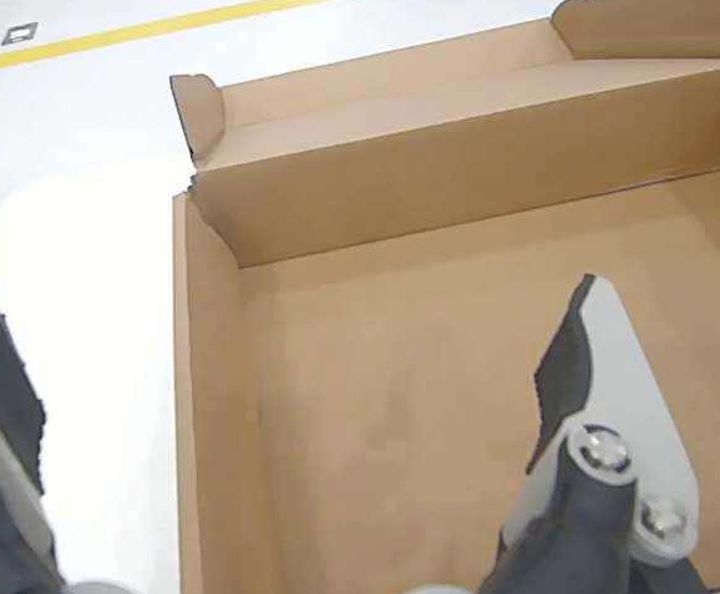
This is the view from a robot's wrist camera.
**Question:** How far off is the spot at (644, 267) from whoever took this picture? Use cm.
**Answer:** 33.4 cm.

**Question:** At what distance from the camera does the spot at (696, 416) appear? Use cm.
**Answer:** 28.5 cm.

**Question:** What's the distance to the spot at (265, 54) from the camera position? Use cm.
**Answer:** 178.4 cm.

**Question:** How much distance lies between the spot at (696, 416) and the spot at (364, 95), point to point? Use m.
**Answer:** 0.350 m.

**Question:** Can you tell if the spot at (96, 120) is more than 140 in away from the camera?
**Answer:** No.

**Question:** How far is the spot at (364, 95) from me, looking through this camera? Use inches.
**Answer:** 20.2 in.

